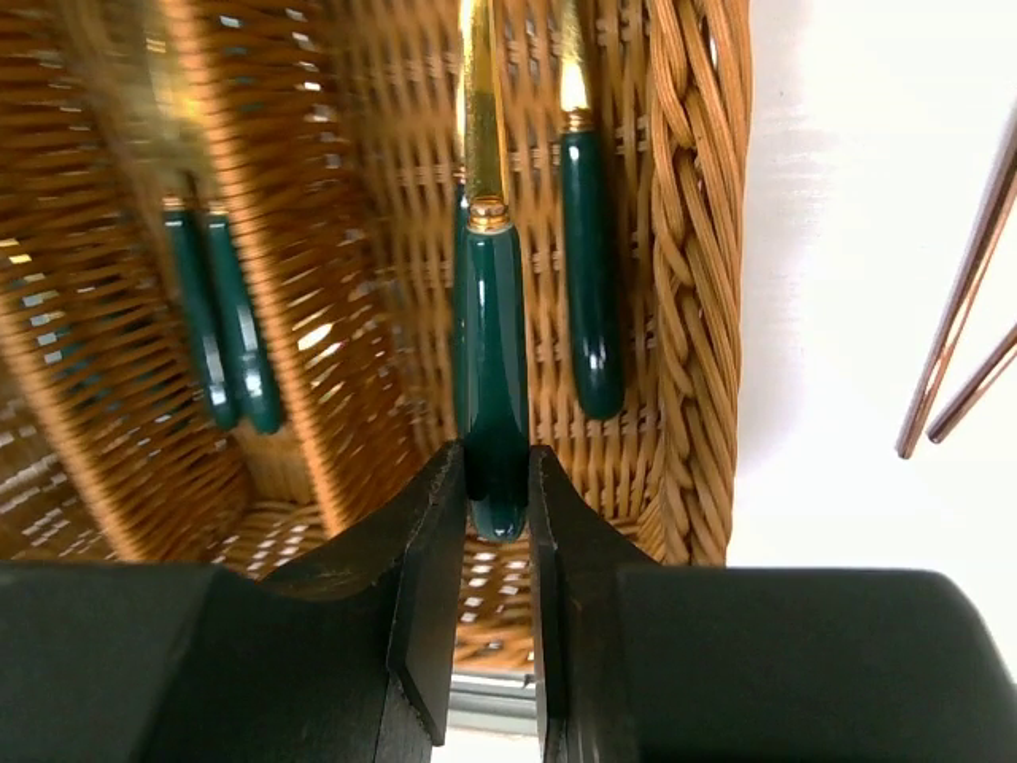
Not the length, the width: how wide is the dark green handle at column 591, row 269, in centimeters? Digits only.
1.3
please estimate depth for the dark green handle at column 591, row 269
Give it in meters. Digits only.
0.168
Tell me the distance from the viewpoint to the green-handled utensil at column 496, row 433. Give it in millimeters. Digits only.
130
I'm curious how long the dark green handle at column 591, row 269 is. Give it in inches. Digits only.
3.2
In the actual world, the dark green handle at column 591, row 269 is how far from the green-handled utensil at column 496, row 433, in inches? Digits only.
2.4
